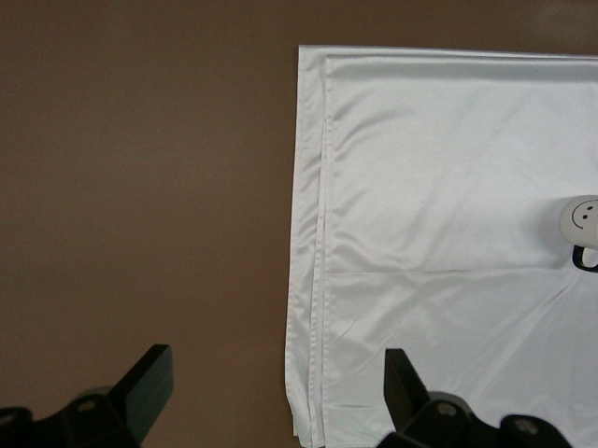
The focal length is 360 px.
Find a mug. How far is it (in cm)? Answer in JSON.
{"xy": [577, 221], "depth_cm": 56.5}
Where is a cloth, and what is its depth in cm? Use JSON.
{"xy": [441, 161], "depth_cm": 59.9}
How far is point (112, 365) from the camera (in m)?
0.644
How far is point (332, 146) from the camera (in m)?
0.596
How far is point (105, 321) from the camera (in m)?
0.634
